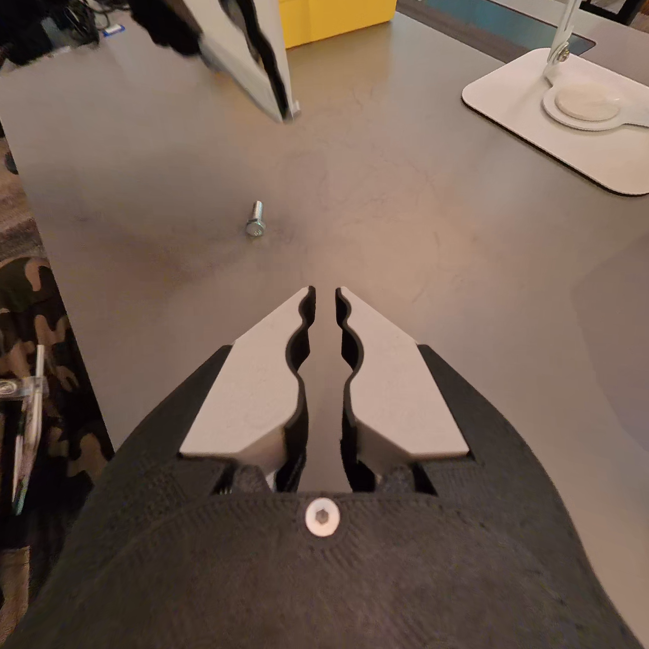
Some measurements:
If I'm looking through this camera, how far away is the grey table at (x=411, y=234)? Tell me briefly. Along the camera's viewing axis, the grey table at (x=411, y=234) is 26.5 centimeters out.
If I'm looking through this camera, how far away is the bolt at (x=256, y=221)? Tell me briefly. Along the camera's viewing axis, the bolt at (x=256, y=221) is 26.8 centimeters out.
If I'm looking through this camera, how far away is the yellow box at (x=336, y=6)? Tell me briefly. Along the camera's viewing axis, the yellow box at (x=336, y=6) is 37.8 centimeters out.
